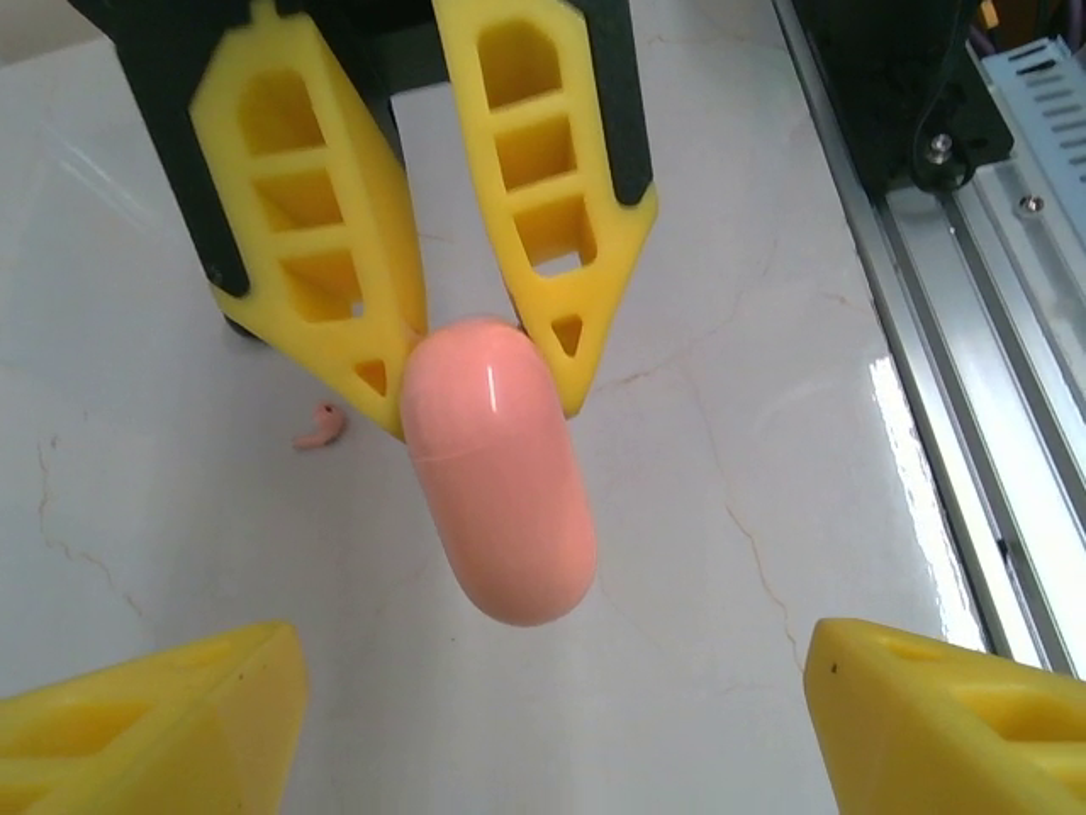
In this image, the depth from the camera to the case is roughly 8.8 centimetres.
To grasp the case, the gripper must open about 2.2 centimetres.
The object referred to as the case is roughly 4.6 centimetres long.
